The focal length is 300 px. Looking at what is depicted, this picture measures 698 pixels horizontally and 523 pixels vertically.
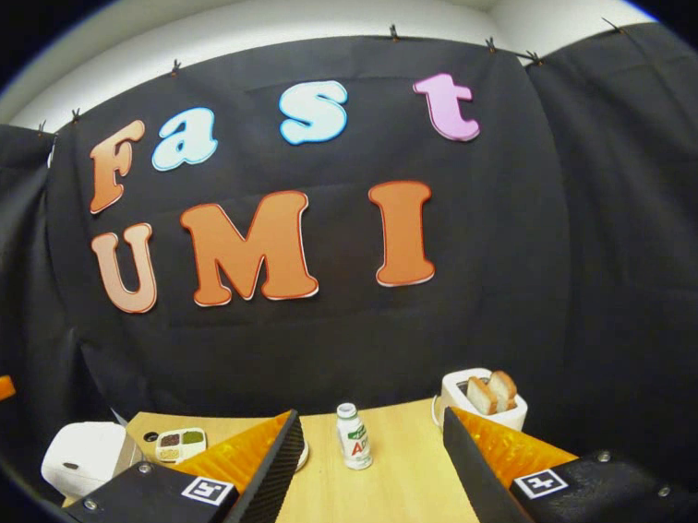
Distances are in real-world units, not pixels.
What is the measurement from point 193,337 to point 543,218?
1145 millimetres

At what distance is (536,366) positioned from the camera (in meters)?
0.79

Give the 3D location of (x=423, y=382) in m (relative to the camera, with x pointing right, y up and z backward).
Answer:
(0.226, -0.419, -0.826)

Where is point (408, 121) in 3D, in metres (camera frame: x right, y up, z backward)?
(0.161, 0.458, -0.754)

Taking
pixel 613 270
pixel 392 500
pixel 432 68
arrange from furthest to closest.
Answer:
pixel 432 68, pixel 613 270, pixel 392 500

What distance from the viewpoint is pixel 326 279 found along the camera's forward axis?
2.583 ft

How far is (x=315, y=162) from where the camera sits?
0.76 metres

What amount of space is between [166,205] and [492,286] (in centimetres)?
100.1

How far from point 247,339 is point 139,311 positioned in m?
0.41

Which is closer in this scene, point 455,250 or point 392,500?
point 392,500

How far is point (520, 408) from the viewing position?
394mm

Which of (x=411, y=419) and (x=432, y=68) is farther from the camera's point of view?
(x=432, y=68)

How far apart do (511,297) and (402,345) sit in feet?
1.21

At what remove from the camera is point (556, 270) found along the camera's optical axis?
774mm

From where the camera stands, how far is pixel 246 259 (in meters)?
0.77

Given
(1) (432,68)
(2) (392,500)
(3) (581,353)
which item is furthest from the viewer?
(1) (432,68)

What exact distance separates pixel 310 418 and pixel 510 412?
544mm

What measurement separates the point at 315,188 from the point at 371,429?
0.71 m

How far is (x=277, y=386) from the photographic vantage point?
812mm

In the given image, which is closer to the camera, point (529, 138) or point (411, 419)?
point (411, 419)

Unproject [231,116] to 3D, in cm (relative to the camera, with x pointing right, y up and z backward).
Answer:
(-35.0, 49.0, -73.5)

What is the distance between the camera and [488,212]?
785 mm

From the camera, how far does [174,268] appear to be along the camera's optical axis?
774mm
